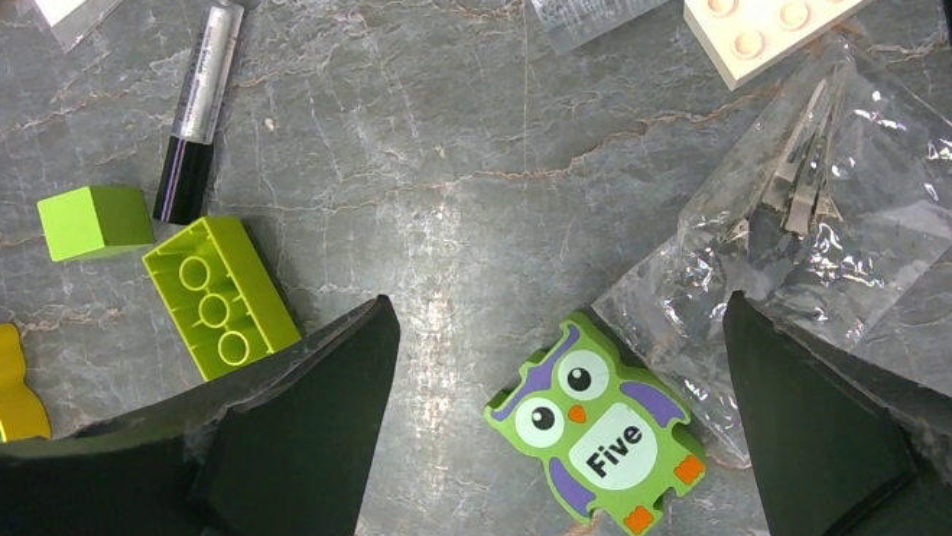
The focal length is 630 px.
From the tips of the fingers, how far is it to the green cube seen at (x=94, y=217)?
That's about 8 in.

